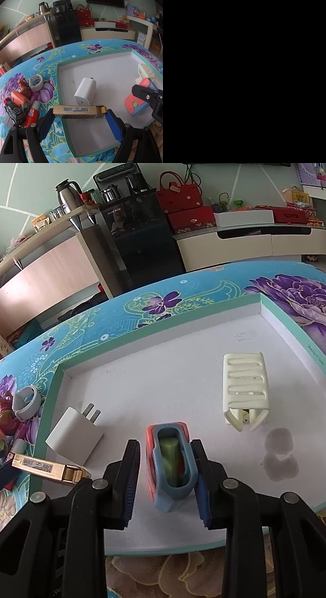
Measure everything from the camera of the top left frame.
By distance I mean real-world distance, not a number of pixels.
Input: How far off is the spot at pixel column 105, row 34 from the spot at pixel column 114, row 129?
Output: roughly 146.7 centimetres
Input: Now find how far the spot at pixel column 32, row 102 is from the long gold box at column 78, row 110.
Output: I get 13.9 centimetres.
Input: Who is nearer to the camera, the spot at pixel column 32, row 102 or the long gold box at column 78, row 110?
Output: That would be the long gold box at column 78, row 110.
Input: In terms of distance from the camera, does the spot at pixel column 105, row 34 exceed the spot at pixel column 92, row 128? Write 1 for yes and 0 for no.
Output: 1
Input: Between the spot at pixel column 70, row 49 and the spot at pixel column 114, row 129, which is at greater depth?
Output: The more distant is the spot at pixel column 70, row 49.
